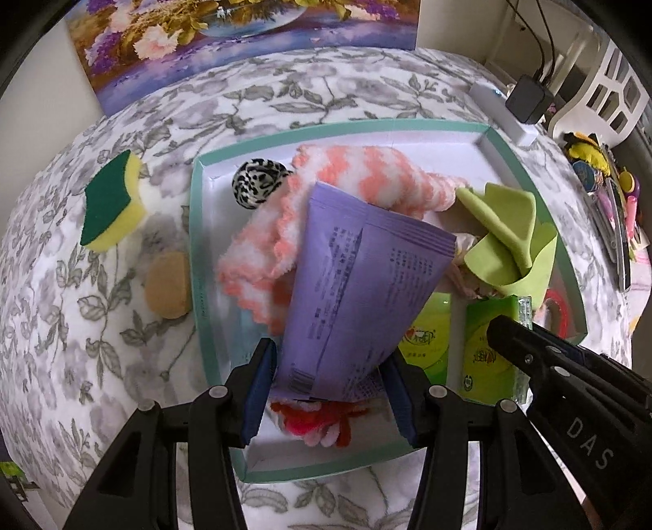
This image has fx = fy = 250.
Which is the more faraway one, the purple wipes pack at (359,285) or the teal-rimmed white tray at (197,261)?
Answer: the teal-rimmed white tray
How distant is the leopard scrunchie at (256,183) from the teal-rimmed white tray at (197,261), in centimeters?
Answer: approximately 6.3 centimeters
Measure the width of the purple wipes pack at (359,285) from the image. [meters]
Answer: approximately 0.050 meters
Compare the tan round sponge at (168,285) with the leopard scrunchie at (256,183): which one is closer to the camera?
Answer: the leopard scrunchie
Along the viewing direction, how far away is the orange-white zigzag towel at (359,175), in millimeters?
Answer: approximately 95 millimeters
